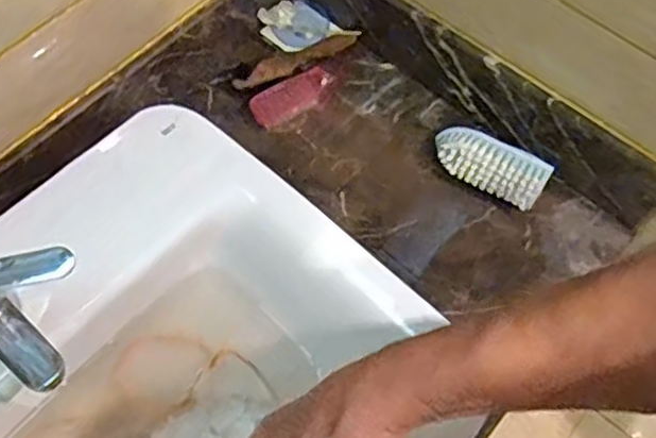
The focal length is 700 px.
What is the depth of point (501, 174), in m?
0.774
